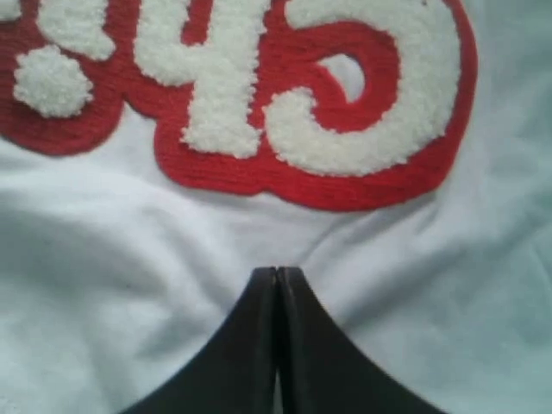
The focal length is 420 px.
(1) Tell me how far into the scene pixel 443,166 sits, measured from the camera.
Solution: 133 mm
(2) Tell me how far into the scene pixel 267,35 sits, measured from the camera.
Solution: 134 mm
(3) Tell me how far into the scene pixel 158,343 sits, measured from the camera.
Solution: 119 mm
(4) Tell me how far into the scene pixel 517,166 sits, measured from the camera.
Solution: 135 mm
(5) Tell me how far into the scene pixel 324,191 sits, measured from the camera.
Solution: 129 mm
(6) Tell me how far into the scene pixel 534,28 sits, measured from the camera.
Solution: 139 mm
